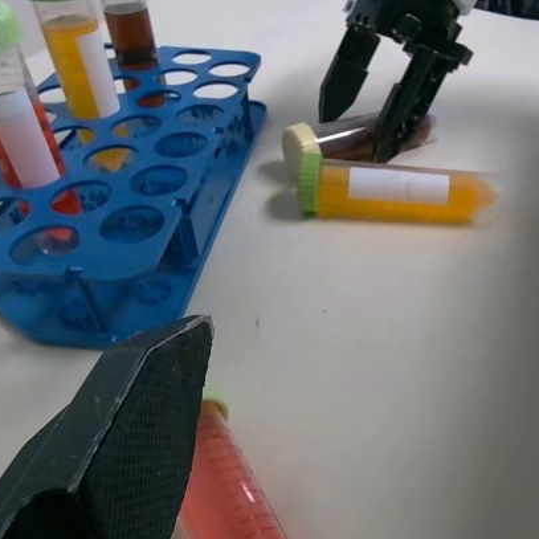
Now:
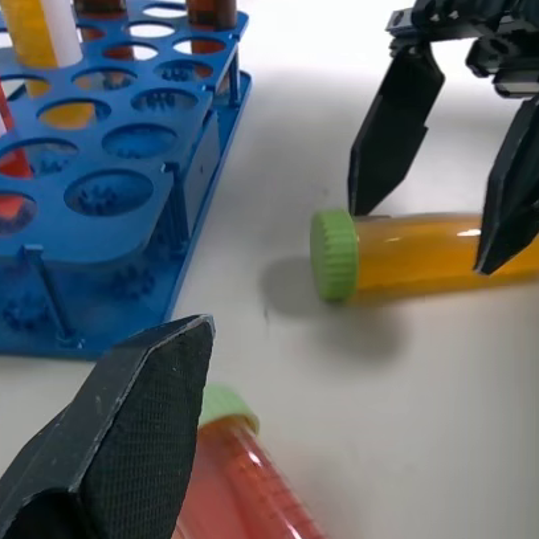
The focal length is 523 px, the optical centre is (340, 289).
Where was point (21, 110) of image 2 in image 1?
[72, 157]
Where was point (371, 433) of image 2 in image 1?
[326, 410]
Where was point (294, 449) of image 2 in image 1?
[265, 420]
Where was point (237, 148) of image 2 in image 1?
[249, 174]
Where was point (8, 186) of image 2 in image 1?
[60, 220]
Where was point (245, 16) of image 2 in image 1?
[258, 57]
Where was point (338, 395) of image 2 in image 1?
[304, 380]
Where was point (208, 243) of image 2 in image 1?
[217, 257]
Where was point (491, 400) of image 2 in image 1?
[428, 387]
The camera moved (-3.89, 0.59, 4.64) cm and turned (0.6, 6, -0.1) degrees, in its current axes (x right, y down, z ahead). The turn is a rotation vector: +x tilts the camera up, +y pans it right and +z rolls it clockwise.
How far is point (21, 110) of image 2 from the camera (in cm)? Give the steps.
In image 1: (72, 157)
Lens distortion: too large to triangulate
Depth by eye ~ 21.0 cm
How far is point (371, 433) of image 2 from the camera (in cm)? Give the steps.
In image 1: (326, 410)
Lens distortion: small
Without the rotation = (326, 410) rotated by (-0.6, -6, 0.1) degrees = (271, 417)
Parallax in x = 271 - 371 = -100 px
Pixels from centre = 271 - 340 = -69 px
Depth = (focal length * move right - pixels from centre * move ahead) / parallax = (523 * (-3.89) - (-69) * 4.64) / (-100) = (-2034.47 - (-320.16)) / (-100) = -1714.31 / (-100) = 17.1 cm
